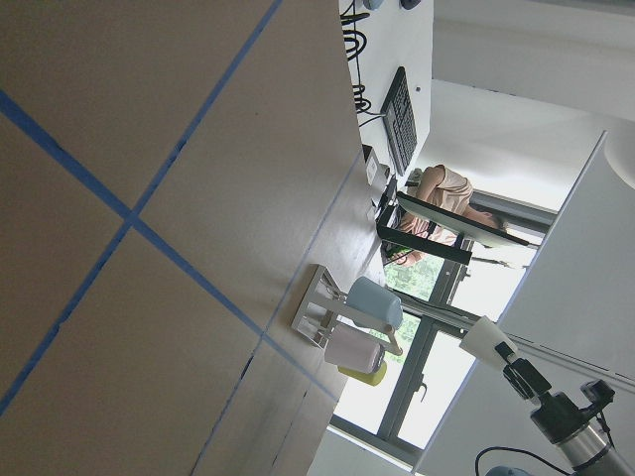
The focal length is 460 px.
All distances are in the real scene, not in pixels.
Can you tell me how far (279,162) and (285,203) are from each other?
0.075m

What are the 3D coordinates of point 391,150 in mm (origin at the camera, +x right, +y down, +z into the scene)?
(226, -279, 1423)

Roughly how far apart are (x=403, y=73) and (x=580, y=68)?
137.7cm

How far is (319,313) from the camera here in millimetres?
974

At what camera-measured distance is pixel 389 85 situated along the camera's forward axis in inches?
47.86

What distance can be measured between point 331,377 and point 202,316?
78.7 centimetres

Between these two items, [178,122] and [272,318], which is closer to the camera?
[178,122]

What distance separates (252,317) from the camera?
688 mm

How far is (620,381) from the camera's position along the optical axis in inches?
51.58

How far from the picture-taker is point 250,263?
626mm

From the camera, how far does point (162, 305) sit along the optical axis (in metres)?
0.482

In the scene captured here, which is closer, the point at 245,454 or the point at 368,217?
the point at 245,454

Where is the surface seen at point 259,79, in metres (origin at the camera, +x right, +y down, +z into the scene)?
(-0.064, -0.177, 0.508)

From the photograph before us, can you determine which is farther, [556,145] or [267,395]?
[556,145]

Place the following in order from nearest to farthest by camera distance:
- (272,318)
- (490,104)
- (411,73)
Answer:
(272,318) < (411,73) < (490,104)

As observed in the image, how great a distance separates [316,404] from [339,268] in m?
0.419

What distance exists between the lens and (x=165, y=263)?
1.518 feet

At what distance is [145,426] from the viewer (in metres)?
0.526

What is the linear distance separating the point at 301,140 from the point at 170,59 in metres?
0.280

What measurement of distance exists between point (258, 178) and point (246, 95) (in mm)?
109

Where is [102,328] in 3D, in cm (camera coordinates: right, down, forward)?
(-19.3, 7.9, 41.3)

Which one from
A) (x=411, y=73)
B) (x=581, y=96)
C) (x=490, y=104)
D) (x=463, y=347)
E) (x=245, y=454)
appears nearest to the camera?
(x=245, y=454)

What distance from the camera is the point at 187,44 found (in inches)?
15.53
